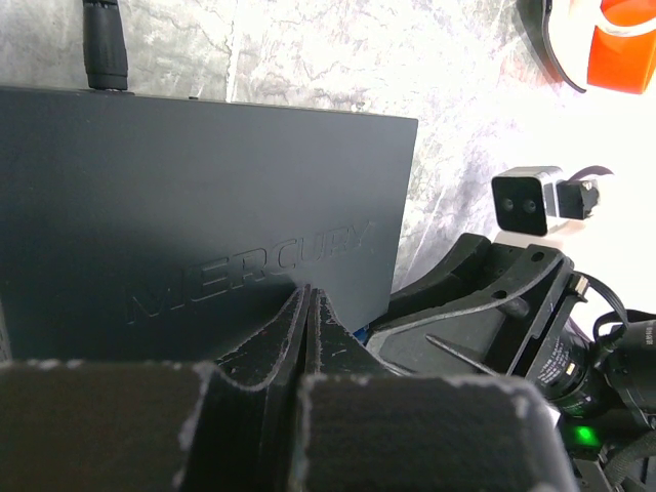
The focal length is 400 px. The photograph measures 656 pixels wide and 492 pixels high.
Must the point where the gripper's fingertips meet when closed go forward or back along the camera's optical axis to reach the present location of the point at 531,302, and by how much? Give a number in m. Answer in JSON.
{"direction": "forward", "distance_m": 0.068}

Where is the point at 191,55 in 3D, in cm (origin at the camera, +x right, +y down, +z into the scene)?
(-4.1, -5.8, 11.9)

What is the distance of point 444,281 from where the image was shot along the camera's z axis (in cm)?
25.0

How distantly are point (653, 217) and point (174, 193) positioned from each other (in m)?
0.67

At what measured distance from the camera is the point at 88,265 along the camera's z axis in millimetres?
90

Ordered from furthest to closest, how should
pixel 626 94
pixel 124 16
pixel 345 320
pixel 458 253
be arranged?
pixel 626 94
pixel 458 253
pixel 345 320
pixel 124 16

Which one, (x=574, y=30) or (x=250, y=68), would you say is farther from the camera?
(x=574, y=30)

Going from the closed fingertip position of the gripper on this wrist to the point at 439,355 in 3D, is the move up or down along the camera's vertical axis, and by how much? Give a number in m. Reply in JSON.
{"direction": "down", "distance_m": 0.039}

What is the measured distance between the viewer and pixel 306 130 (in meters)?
0.13

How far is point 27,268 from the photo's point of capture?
0.08m

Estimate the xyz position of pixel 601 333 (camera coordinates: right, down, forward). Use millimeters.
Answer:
(191, 59, 276)

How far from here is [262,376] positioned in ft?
0.23

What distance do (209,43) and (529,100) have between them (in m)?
0.36

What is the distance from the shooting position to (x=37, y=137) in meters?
0.08

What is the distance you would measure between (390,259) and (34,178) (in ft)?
0.51

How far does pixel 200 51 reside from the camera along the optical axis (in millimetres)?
121

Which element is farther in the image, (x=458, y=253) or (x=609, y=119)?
(x=609, y=119)

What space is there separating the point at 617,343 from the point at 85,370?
30.1cm

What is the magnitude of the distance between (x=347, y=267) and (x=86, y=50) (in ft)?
0.38

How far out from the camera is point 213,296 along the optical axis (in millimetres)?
120

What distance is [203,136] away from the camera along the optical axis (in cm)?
10.2

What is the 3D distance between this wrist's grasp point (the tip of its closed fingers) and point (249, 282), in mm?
28

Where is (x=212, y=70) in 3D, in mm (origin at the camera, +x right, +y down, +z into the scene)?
(-36, -56, 126)

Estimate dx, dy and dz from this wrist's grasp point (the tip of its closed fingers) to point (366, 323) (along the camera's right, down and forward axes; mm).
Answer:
(27, 21, 59)

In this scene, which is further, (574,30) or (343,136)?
(574,30)

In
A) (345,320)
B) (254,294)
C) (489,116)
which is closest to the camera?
(254,294)

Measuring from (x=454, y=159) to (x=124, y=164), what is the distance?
0.797 feet
